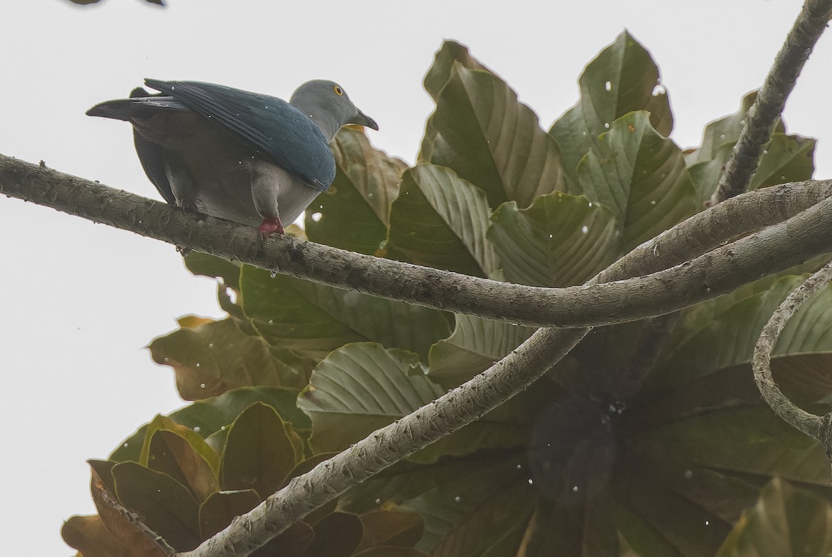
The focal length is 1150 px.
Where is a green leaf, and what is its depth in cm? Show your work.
Location: (333, 317)
Edge pixels: (243, 302), (446, 333)
Apparent span = √((446 − 243)² + (333 − 302)²) = 205 px
Real span ≈ 23.9 cm
Distance = focal length × real span ÷ apparent span = 1150 × 23.9 ÷ 205 = 134.1 cm
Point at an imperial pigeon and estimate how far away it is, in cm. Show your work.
Location: (236, 146)
Edge pixels: (87, 112), (376, 129)
Apparent span = √((376 − 87)² + (129 − 112)²) = 289 px
Real span ≈ 34.8 cm
Distance = focal length × real span ÷ apparent span = 1150 × 34.8 ÷ 289 = 138.5 cm
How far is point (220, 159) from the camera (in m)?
1.373
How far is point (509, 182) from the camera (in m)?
1.373
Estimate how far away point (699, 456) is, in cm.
123.2
